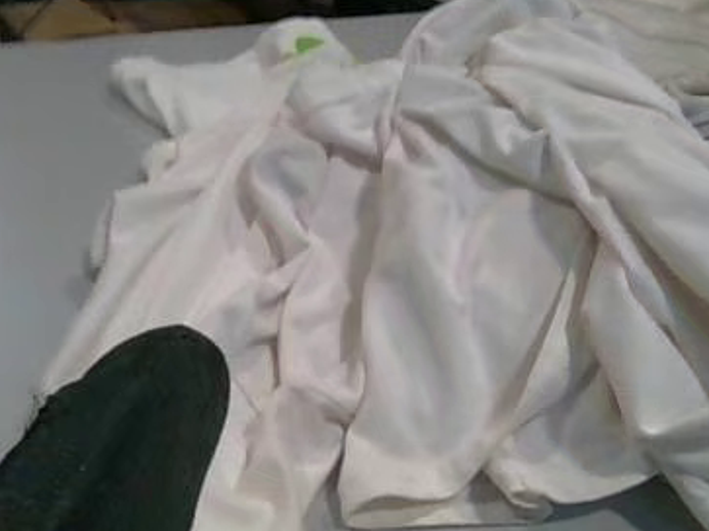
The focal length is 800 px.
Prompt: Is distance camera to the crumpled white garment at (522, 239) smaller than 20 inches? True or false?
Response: true

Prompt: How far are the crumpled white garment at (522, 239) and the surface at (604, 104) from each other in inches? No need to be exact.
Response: approximately 3 inches

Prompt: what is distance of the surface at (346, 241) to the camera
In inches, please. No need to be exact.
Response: approximately 14 inches

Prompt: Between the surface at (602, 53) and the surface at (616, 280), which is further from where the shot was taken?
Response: the surface at (602, 53)

